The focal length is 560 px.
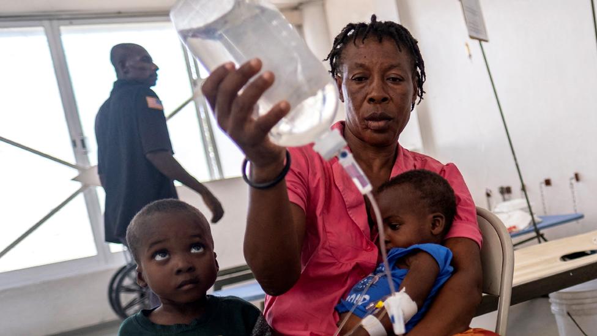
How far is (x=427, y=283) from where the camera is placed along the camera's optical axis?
1.01 meters

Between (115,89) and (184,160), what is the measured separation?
2529mm

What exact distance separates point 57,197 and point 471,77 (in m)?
3.65

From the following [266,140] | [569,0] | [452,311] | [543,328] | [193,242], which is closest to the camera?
[266,140]

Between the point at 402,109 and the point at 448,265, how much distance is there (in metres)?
0.34

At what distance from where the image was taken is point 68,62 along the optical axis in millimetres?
5004

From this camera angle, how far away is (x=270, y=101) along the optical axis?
796mm

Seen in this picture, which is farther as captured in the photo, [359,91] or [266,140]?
[359,91]

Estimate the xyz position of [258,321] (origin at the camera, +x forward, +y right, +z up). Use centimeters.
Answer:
(109, -8, -30)

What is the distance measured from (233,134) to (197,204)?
456 centimetres

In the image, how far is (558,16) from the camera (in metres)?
3.57

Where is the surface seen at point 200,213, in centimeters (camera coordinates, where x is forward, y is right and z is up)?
(124, -22, -10)

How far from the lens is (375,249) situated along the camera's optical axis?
110 cm

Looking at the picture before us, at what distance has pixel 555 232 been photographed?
151 inches

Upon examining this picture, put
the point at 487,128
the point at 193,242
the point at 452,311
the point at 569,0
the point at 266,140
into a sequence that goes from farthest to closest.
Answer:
the point at 487,128 > the point at 569,0 > the point at 193,242 > the point at 452,311 > the point at 266,140

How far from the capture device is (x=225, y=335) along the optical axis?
1.10 m

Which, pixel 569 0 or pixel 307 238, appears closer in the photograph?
pixel 307 238

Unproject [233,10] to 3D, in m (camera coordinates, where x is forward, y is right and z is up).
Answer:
(0.84, -0.10, 0.24)

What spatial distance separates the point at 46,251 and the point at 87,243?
1.09 ft

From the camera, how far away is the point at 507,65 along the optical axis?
411 cm

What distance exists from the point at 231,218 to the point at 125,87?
8.57 feet

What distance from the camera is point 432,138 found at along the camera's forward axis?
5383 millimetres
